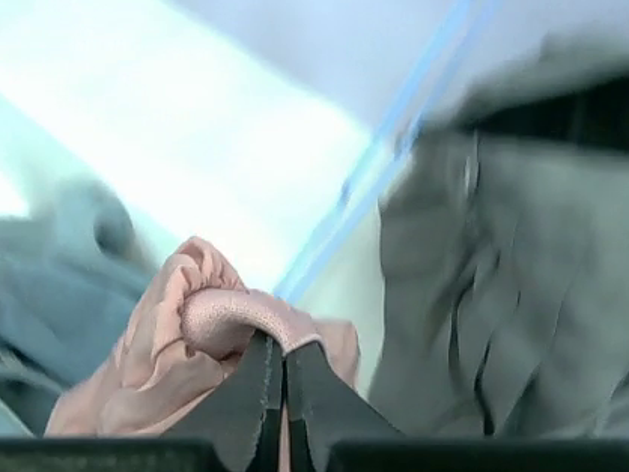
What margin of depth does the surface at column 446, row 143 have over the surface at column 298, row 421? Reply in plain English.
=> by 33.9 centimeters
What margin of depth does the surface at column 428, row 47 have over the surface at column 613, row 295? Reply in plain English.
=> by 43.5 centimeters
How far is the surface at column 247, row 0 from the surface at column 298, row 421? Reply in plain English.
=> About 82.6 centimeters, straight-line.
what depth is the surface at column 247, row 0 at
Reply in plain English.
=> The depth is 82.5 centimeters.
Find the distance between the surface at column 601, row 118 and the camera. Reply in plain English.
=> It's about 43.9 centimeters away.
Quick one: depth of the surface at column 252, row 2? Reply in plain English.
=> Approximately 82.3 centimeters.
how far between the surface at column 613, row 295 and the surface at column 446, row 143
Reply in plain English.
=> It comes to 16.6 centimeters.
